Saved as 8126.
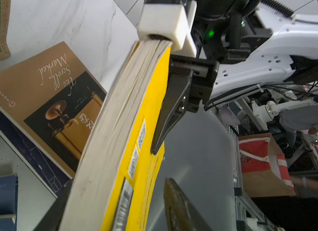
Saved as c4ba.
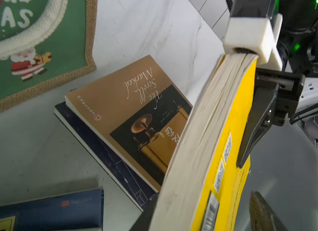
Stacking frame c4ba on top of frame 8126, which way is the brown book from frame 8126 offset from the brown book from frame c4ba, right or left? left
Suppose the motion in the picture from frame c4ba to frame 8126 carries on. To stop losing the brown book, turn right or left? left
